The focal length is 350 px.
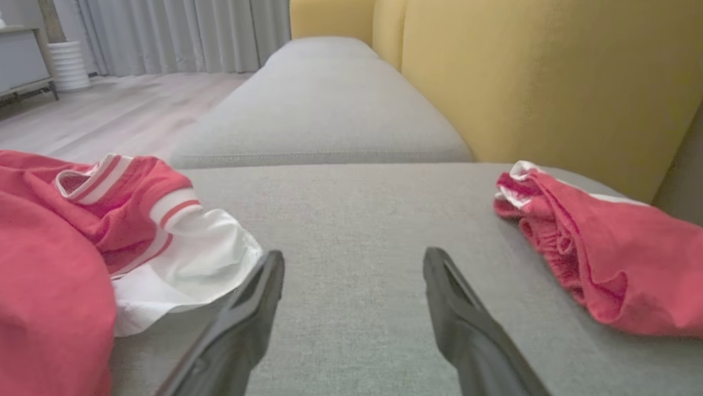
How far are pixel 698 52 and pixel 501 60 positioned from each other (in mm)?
268

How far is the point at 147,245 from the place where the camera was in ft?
0.78

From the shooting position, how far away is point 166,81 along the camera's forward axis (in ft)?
10.54

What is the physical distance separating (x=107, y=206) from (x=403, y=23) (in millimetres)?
1561

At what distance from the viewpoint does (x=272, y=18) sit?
11.265ft

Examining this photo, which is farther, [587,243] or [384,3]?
[384,3]

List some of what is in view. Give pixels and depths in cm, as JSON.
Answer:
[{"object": "shirt", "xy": [0, 267], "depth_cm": 17.3}, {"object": "yellow backrest", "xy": [568, 55], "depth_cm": 50.9}]

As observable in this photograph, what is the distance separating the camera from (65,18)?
9.898 ft

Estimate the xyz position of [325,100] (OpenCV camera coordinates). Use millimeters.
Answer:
(-55, -208, 774)

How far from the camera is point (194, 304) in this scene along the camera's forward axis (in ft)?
0.63

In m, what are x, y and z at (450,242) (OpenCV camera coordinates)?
(0.079, 0.036, 0.280)

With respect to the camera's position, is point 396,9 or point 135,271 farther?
point 396,9

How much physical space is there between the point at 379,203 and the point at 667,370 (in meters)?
0.23

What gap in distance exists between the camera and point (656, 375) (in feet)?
0.58

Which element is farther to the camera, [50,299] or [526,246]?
[526,246]

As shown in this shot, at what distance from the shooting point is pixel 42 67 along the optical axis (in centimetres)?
245.7

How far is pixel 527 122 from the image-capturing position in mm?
566

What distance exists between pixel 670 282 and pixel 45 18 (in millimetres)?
3943
